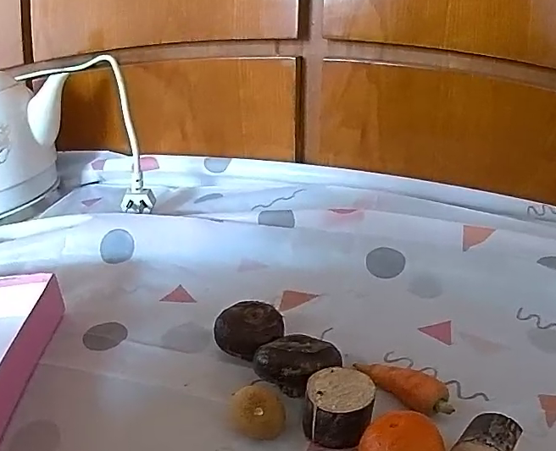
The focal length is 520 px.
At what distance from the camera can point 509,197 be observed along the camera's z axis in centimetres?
47.8

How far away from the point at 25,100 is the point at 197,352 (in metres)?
0.39

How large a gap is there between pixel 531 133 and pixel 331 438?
37.0 cm

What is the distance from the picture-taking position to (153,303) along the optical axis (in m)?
0.35

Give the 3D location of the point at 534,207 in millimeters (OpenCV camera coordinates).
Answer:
(245, -27, 466)

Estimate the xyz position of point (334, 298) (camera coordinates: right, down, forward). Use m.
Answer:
(0.039, 0.051, 0.361)

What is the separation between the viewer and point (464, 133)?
1.582 feet

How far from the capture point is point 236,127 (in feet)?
1.83

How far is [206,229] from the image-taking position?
0.42 metres

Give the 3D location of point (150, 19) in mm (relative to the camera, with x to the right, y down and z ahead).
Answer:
(-145, -234, 540)

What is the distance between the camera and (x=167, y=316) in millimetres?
340

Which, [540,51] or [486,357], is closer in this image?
[486,357]

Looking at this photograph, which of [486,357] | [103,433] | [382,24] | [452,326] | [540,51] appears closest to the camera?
[103,433]

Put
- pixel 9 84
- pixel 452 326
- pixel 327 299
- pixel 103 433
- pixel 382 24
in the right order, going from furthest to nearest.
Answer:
pixel 9 84, pixel 382 24, pixel 327 299, pixel 452 326, pixel 103 433

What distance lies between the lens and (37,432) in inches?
9.49

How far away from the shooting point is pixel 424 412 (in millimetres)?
248

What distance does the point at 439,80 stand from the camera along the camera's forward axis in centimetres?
47.2

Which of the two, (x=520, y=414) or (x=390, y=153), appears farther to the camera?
(x=390, y=153)

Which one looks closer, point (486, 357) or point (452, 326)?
point (486, 357)

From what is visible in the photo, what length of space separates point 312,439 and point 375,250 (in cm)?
19.3

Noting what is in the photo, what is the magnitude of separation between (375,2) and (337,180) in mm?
183

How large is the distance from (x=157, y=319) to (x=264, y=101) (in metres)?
0.28

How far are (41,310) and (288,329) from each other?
16.1 cm
